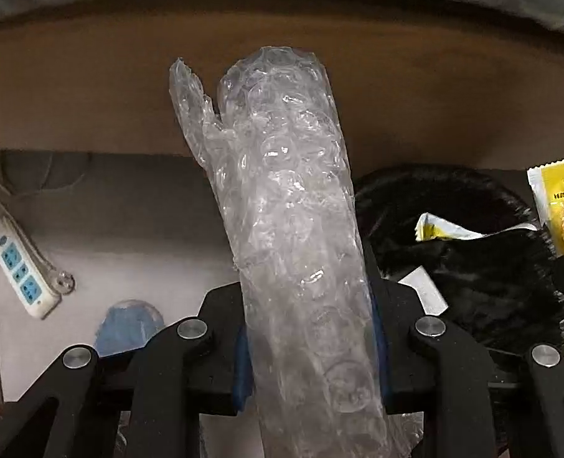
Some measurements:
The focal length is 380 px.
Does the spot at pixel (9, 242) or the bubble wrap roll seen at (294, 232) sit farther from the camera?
spot at pixel (9, 242)
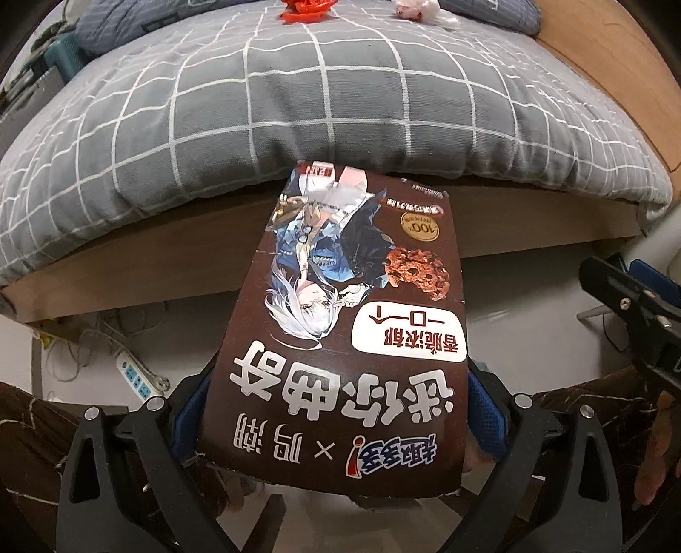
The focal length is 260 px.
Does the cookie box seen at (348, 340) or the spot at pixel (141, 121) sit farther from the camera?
spot at pixel (141, 121)
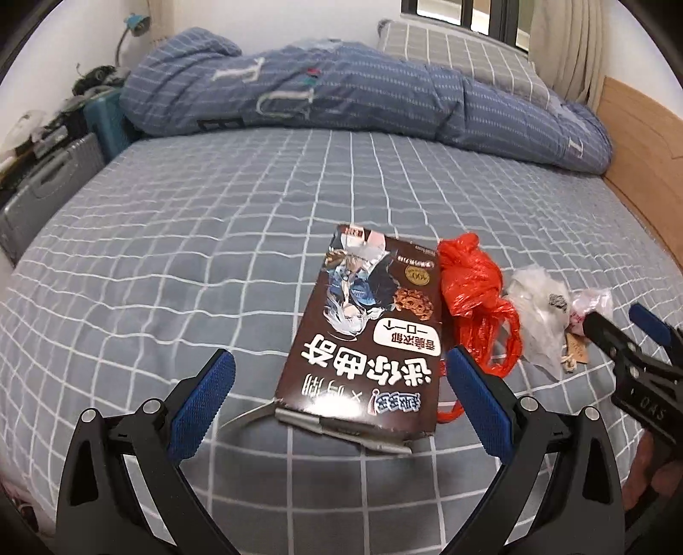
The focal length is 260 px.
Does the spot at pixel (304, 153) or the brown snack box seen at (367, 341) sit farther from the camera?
spot at pixel (304, 153)
